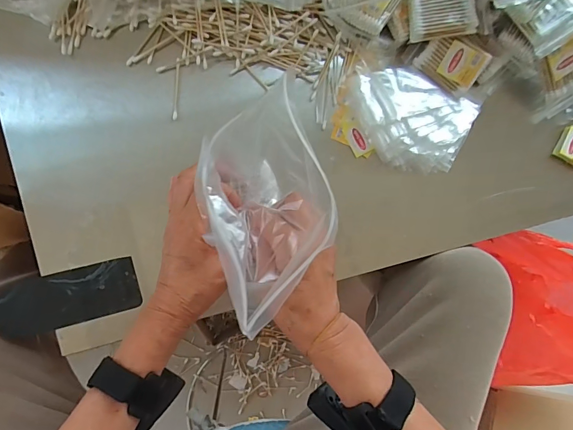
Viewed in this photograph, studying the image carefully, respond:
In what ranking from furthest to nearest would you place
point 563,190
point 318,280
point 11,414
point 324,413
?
1. point 563,190
2. point 11,414
3. point 324,413
4. point 318,280

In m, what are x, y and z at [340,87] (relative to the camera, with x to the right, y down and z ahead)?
(0.065, -0.152, 0.469)

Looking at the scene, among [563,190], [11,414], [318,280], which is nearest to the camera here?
[318,280]

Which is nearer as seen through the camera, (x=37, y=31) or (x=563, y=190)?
(x=37, y=31)

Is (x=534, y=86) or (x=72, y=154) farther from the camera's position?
(x=534, y=86)

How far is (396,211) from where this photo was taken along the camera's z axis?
1.528 feet

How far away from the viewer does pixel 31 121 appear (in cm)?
42.9

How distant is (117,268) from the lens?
1.393ft

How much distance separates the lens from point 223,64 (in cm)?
45.6

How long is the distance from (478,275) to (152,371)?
1.181 feet

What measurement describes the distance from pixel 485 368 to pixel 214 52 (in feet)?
1.532

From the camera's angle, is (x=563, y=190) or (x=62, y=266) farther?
(x=563, y=190)

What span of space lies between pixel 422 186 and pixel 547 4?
23.6 cm

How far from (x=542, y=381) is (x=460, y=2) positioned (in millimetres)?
720

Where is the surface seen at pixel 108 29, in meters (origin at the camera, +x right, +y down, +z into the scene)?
(-0.207, -0.214, 0.446)

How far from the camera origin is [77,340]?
16.31 inches

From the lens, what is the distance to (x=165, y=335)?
12.11 inches

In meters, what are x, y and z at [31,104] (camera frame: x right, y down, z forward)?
(-0.293, -0.125, 0.431)

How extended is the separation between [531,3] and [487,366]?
396 mm

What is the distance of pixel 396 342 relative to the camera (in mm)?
422

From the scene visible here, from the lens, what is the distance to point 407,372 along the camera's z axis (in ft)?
1.306

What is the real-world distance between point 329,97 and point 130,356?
0.359 m

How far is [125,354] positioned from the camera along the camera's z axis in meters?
0.297
